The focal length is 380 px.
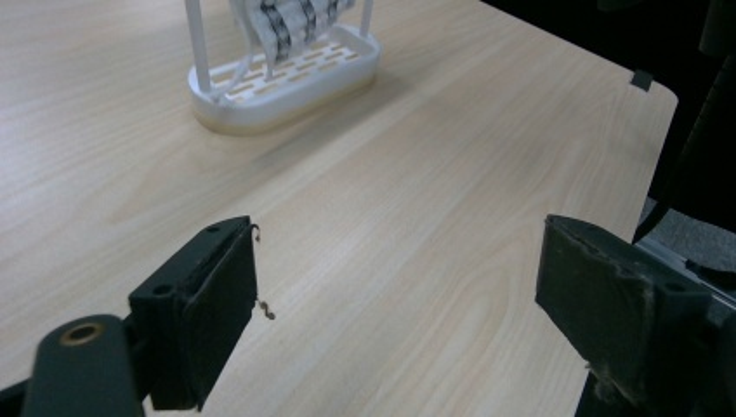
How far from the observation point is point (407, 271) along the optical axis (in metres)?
0.215

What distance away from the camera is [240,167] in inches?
9.56

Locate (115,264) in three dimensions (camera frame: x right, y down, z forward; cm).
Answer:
(-12.6, 2.8, 18.7)

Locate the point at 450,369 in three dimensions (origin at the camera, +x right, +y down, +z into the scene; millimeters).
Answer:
(40, 78, 183)

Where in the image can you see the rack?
[287,79]

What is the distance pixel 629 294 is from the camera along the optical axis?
0.066m

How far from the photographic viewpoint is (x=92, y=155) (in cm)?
22.8

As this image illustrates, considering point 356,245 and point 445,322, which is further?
point 356,245

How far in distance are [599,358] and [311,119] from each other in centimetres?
25.0

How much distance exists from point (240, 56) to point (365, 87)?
111 millimetres

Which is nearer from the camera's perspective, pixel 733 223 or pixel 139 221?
pixel 139 221

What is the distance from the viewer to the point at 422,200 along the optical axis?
253mm

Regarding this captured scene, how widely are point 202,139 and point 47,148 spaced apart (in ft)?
0.285

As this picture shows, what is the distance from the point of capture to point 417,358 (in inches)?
7.23

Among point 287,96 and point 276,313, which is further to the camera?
point 287,96

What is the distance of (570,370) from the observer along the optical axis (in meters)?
0.194

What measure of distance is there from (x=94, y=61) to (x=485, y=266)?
12.65 inches

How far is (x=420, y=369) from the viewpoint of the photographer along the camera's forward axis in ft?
0.593
